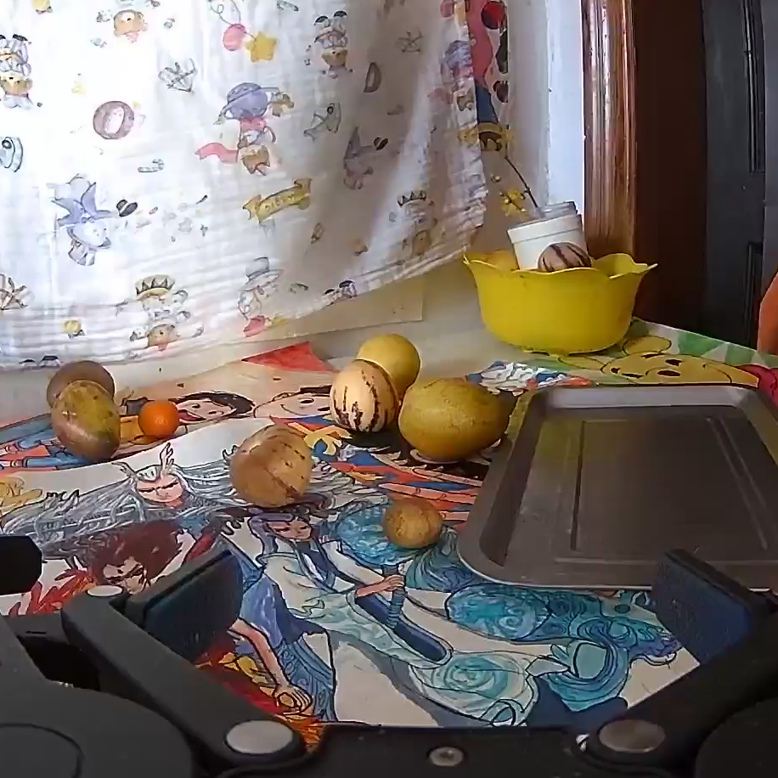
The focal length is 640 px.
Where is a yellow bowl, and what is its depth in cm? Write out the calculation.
Location: (565, 312)
Endpoints: (479, 304), (634, 304)
Size in pixels = 634 - 479 = 155 px
True size ≈ 17.0 cm
Depth = focal length × true size / size in pixels = 640 × 17.0 / 155 = 70.2 cm
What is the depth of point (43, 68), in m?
0.388
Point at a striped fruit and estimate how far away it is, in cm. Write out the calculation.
Location: (362, 388)
Endpoints: (356, 360), (370, 433)
Size in pixels = √((370 - 356)² + (433 - 360)²) = 74 px
True size ≈ 5.5 cm
Depth = focal length × true size / size in pixels = 640 × 5.5 / 74 = 47.6 cm
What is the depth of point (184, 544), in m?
0.290
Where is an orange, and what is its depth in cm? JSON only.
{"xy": [159, 419], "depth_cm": 44.9}
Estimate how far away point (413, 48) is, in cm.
63.4
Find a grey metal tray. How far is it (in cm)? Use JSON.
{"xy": [607, 476], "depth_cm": 39.2}
